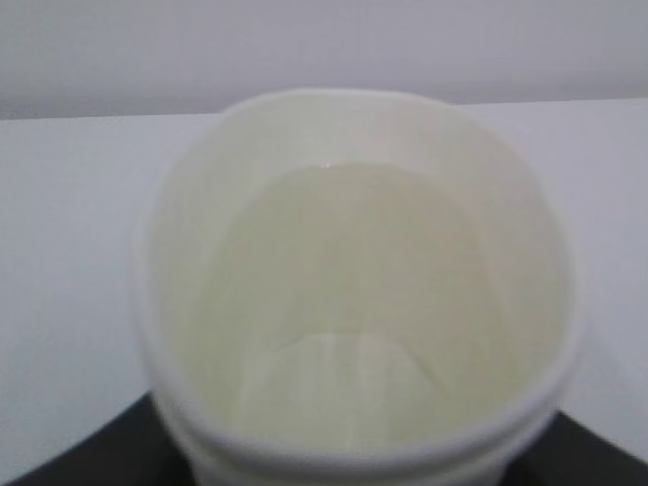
* **distance camera to point x=111, y=313:** 18 cm.
* **estimated 3D distance, point x=111, y=313 to point x=506, y=111:** 23 cm.
* **point x=199, y=82/point x=622, y=461 closer to camera:** Point x=622, y=461.
